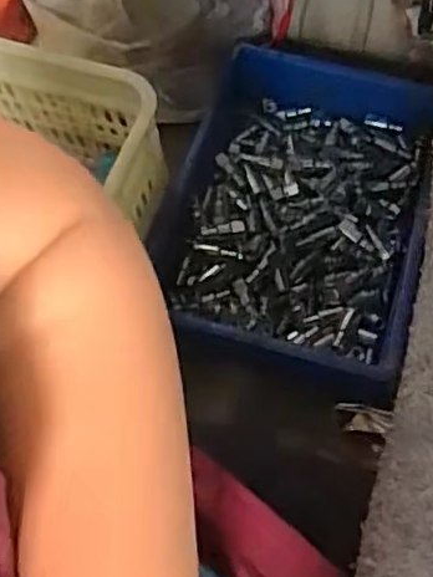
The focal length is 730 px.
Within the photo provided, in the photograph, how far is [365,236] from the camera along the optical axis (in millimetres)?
851

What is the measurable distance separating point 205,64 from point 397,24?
327 mm

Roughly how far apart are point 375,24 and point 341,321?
0.506 m

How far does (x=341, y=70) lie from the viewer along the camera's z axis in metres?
0.907

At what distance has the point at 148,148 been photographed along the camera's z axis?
76.2 centimetres

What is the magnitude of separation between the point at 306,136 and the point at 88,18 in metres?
0.305

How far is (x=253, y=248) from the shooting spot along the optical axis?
851 mm

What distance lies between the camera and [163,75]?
0.934 meters

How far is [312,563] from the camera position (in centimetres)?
42.1

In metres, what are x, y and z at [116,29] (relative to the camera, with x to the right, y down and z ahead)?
(-0.116, -0.307, 0.853)

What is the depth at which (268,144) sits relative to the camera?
35.80 inches

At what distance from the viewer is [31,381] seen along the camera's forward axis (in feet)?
0.826

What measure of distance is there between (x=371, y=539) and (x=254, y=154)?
2.195 ft

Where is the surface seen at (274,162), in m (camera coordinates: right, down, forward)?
(0.073, -0.159, 0.895)

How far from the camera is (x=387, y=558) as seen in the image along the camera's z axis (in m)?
0.286

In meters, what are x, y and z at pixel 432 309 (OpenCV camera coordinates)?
(0.099, 0.009, 0.326)
